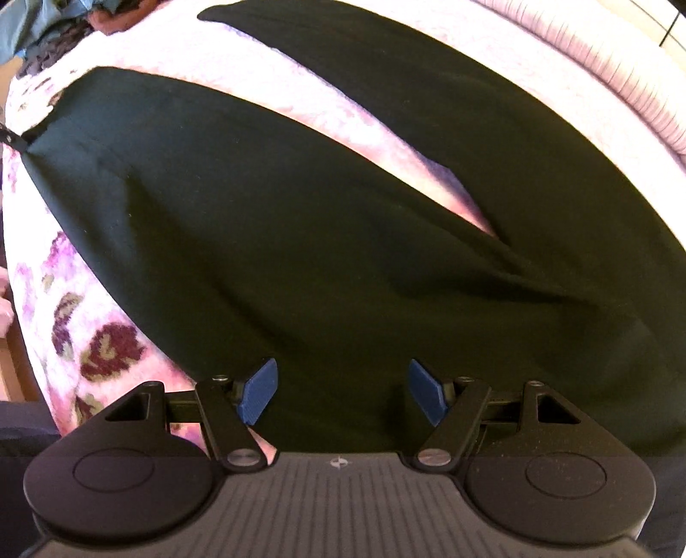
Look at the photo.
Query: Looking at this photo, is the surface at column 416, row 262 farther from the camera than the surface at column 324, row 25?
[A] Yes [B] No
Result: B
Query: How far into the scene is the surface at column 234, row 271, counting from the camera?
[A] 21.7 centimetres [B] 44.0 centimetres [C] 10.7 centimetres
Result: A
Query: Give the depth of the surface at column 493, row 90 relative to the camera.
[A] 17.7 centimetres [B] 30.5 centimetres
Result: B
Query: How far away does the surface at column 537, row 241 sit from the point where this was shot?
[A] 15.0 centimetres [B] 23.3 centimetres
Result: B
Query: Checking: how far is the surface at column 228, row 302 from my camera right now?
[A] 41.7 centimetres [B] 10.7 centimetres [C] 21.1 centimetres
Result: C
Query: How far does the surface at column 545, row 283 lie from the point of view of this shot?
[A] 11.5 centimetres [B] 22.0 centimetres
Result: B
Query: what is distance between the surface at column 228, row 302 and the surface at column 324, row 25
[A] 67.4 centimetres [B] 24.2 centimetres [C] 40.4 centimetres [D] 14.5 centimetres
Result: C
